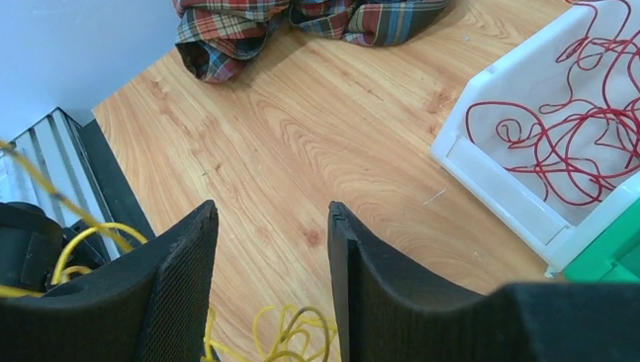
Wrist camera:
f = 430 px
distance from camera to the surface at [576, 184] (inches) = 12
lens-to-surface at [384, 320] distance (inches) = 3
the surface at [246, 15] vs the surface at [171, 102] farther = surface at [171, 102]
the surface at [374, 150] camera distance (inches) = 15
the surface at [293, 200] depth estimate (inches) = 15
camera depth of the surface at [264, 132] (inches) = 17
